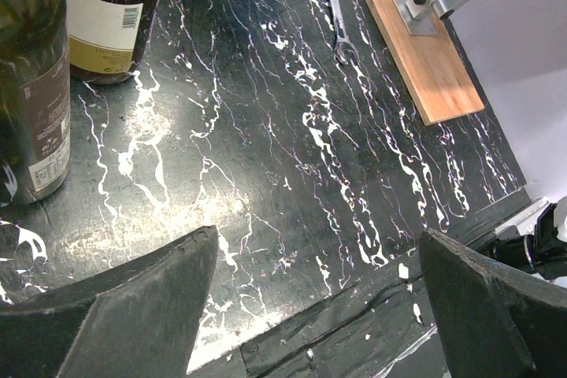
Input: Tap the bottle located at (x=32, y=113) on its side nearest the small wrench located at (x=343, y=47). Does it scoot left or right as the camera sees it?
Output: left
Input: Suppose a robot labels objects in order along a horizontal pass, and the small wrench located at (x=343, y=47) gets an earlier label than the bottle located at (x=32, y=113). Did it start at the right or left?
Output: right
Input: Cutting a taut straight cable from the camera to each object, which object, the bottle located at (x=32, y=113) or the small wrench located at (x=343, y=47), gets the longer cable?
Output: the small wrench
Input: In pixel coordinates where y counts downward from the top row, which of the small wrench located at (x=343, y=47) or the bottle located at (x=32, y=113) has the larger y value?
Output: the bottle
